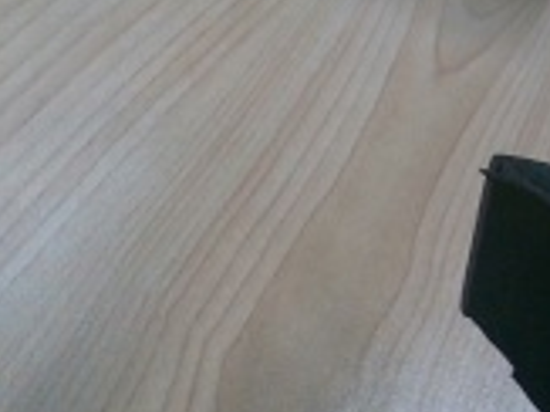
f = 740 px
Judging from the image, how far is point [89, 25] from point [160, 92] (millimetres)? Just the number. -> 31
point [275, 281] vs point [511, 221], which is further away -> point [275, 281]
ok so point [426, 339] and point [160, 92], which one is further away from the camera in this shot -> point [160, 92]
Is point [89, 25] nearer to the camera than point [322, 373], or the other way round? -> point [322, 373]
Quick one: depth of point [349, 109] (millimetres)? Just the number. -> 189
how far away is point [511, 221] from point [349, 109]
Report lengths in millimetres. Just the number. -> 97
How far is point [322, 373] away from point [426, 339] (millimetres)? Just the number. -> 23
